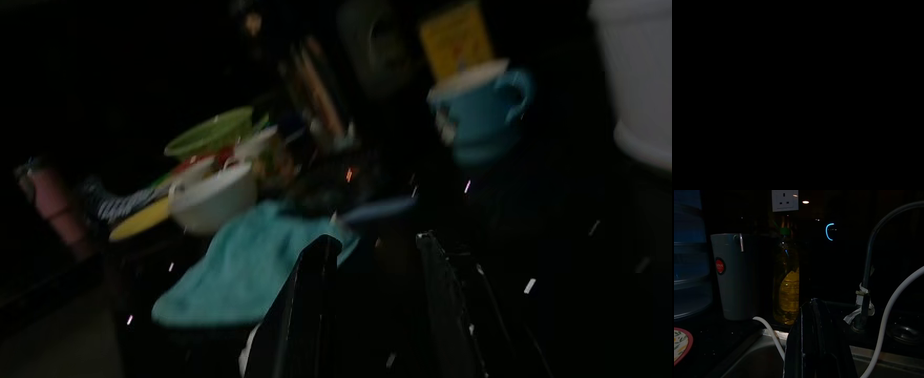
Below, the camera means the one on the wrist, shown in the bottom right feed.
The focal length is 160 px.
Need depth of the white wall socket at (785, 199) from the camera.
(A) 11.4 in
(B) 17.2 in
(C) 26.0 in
B

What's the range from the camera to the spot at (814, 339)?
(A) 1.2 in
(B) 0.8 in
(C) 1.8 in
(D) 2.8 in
D

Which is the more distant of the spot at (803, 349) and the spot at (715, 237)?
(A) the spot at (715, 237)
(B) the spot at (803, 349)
A

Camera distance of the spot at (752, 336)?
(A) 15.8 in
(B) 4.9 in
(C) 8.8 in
A

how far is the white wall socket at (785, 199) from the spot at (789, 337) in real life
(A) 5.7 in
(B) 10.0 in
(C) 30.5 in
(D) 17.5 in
D

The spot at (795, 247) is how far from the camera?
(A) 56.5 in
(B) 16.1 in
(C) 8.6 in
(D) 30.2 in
B

